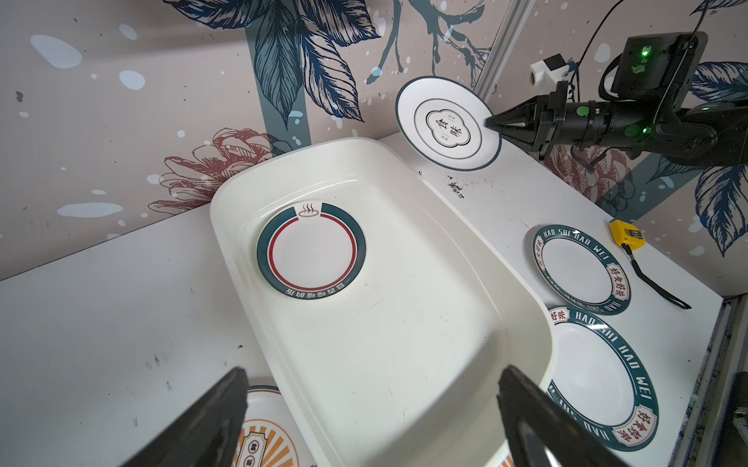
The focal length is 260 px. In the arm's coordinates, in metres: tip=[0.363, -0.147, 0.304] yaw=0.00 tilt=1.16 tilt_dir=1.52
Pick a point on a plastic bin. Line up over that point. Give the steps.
Plastic bin: pixel (404, 344)
Spot straight below the gripper: (342, 433)
Error right in the picture ≈ 0.082 m
Error up in the picture ≈ 0.097 m
Picture right, in the arm's axes = (cos(yaw), sin(yaw)) = (cos(0.00), sin(0.00)) = (1.000, 0.000)
Picture up, in the arm's axes = (-sin(yaw), cos(yaw)) = (0.000, 1.000)
Move = error right × picture right + error up × picture up = 0.082 × (1.000, 0.000) + 0.097 × (0.000, 1.000) = (0.082, 0.097) m
New position = tip + move = (0.363, -0.147) + (0.082, 0.097) = (0.445, -0.050) m
Length of the move = √(0.082² + 0.097²) = 0.127 m
Lined up before the move (within 0.02 m)? 0.127 ≥ 0.02, so no
